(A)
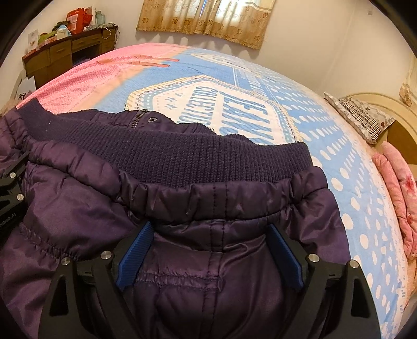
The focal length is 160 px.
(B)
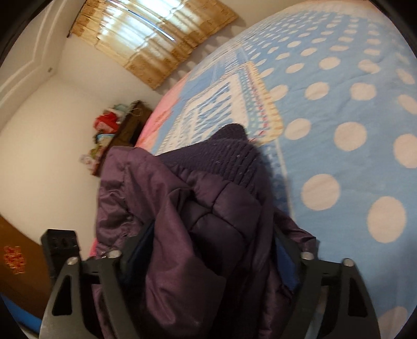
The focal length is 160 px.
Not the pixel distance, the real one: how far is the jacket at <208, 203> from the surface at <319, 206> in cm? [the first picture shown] I get 7.5 cm.
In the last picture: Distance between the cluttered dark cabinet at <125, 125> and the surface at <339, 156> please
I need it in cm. About 213.7 cm, straight-line.
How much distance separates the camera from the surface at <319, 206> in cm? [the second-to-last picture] 9.0 cm.
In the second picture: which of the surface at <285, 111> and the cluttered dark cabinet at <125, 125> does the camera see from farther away The cluttered dark cabinet at <125, 125> is more distant.
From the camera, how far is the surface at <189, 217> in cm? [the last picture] That's 8.9 cm.
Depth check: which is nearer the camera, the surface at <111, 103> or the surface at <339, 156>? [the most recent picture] The surface at <339, 156> is closest.
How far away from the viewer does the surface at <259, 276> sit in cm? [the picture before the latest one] Roughly 7.7 cm.
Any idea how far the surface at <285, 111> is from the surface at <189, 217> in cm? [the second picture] Best guess: 15.0 cm.
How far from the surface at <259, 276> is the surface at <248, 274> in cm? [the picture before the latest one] The distance is about 0.7 cm.
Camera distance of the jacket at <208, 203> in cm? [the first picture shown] 9.1 cm.
